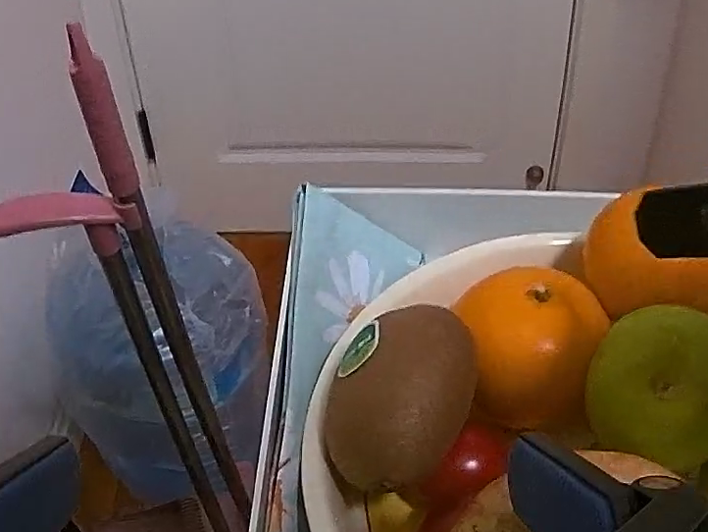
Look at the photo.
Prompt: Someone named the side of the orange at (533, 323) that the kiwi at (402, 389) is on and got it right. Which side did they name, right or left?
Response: Left.

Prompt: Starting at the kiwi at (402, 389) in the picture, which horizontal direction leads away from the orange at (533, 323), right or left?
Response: Left.

